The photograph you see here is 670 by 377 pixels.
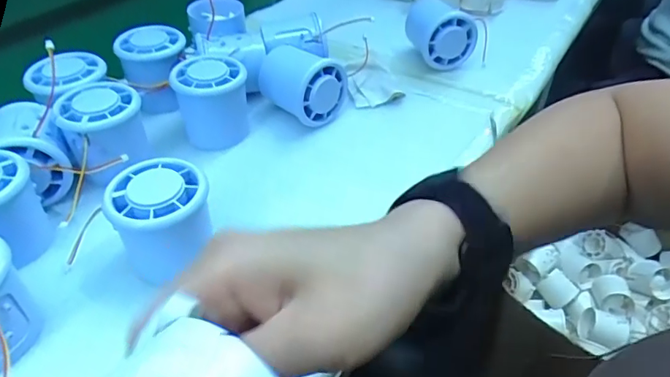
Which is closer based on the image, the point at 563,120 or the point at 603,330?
the point at 563,120

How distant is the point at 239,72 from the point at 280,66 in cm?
4.9

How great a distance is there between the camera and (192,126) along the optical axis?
1.273 ft

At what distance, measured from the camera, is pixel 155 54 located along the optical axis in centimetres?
39.8

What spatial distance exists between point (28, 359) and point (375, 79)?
1.094 feet

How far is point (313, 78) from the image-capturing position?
38.6 centimetres

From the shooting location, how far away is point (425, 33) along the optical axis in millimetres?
502

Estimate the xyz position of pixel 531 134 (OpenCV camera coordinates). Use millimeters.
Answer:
(104, -29, 262)

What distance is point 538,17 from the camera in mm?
627

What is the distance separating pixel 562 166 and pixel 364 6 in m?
0.46

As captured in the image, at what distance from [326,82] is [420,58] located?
13.7 centimetres

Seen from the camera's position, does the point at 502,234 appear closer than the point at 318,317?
No

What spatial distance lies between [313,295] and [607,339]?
0.77 m

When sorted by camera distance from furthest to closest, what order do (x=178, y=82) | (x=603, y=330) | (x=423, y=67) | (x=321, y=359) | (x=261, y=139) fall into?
(x=603, y=330)
(x=423, y=67)
(x=261, y=139)
(x=178, y=82)
(x=321, y=359)

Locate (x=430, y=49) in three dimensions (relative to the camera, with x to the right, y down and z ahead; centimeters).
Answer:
(9.2, -13.4, 47.2)

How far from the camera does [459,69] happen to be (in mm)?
490

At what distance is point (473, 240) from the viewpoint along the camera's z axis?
0.20 meters

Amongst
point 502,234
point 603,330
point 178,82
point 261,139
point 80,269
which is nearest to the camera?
point 502,234

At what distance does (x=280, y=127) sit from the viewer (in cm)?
41.4

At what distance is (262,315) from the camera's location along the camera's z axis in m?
0.16

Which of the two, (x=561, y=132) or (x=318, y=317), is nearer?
(x=318, y=317)

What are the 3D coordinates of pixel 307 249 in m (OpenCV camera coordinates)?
(-0.009, 0.020, 0.164)

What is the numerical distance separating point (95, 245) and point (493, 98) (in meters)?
0.35
